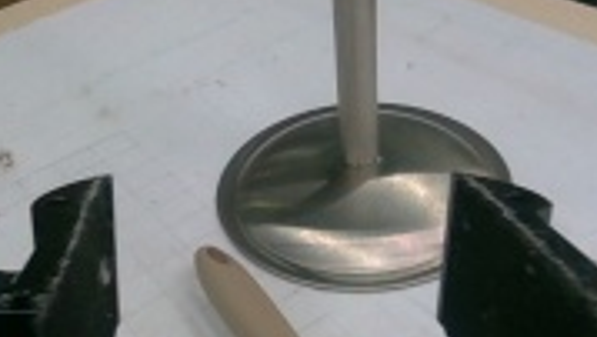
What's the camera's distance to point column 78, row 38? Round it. roughly 55 cm
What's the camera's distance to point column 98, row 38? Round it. roughly 55 cm
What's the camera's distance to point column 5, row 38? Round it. roughly 57 cm
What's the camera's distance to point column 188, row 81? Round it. roughly 48 cm
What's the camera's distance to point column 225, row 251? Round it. roughly 33 cm
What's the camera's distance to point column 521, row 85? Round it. roughly 44 cm
